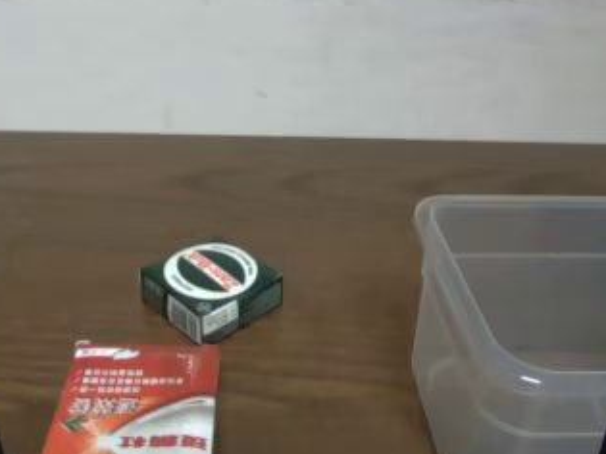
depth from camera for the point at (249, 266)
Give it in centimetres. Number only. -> 38.0
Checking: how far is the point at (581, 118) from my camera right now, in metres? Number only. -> 0.637
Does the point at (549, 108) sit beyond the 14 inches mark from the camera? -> yes
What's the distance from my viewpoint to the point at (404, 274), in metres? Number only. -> 0.432
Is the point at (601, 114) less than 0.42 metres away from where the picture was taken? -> no
